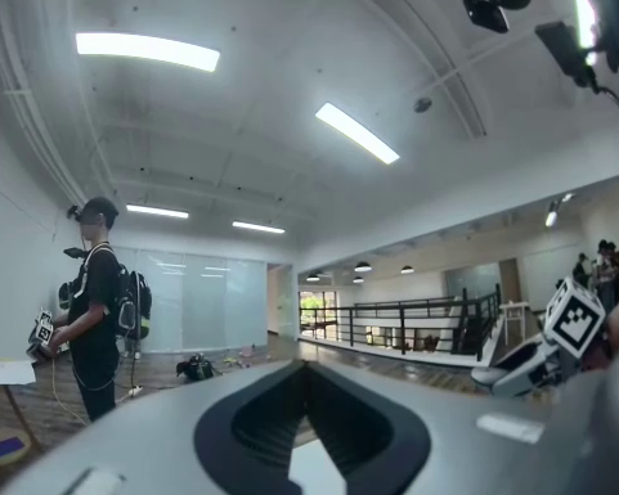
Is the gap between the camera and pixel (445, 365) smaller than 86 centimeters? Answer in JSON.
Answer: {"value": false}
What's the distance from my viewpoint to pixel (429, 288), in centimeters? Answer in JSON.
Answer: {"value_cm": 483.0}
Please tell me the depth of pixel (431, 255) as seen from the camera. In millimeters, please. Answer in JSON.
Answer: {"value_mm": 5008}
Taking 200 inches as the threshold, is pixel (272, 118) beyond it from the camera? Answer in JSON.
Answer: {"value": false}
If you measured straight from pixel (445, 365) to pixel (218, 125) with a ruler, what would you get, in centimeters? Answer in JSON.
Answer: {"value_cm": 472.9}
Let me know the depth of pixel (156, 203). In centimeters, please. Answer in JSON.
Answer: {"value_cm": 366.3}
